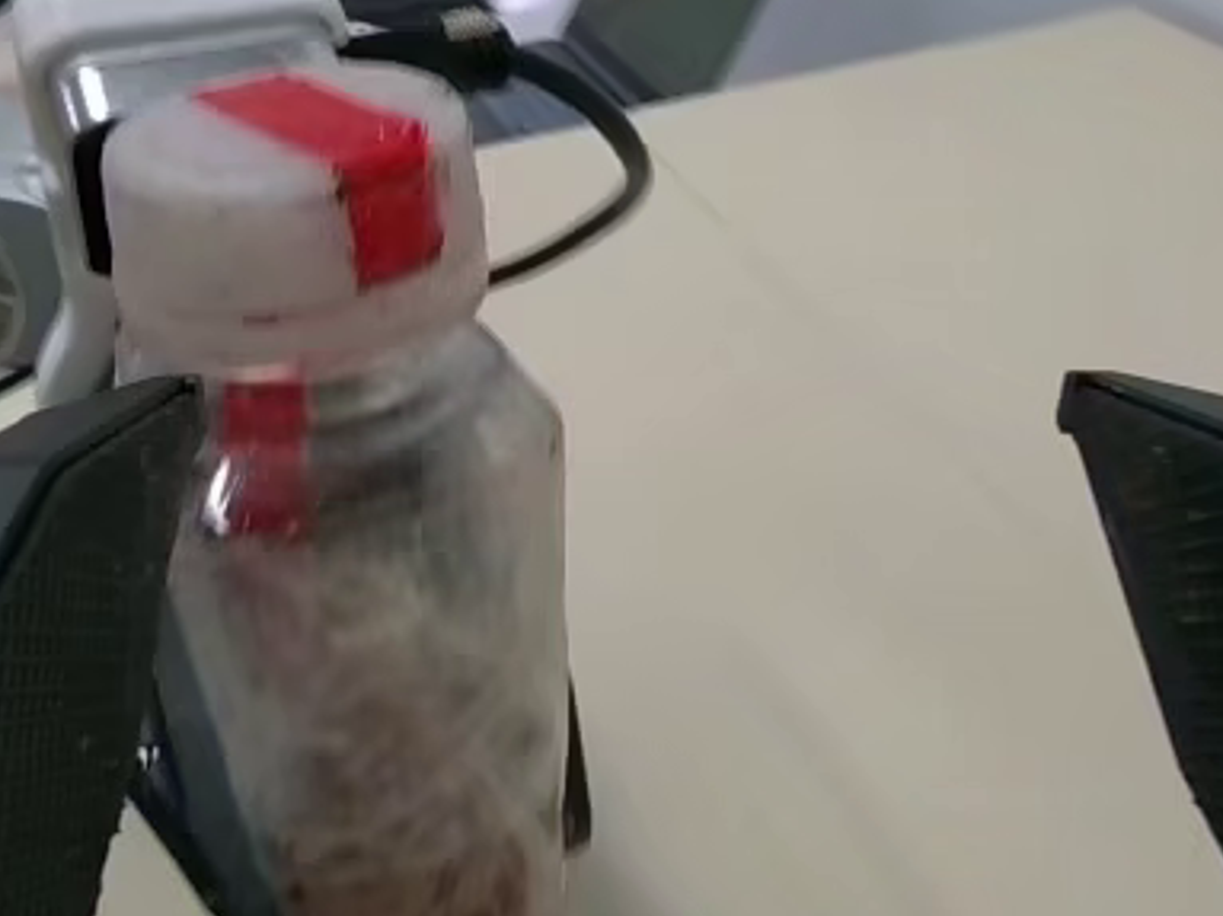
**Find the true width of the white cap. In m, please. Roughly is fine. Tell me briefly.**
Best guess: 0.04 meters.

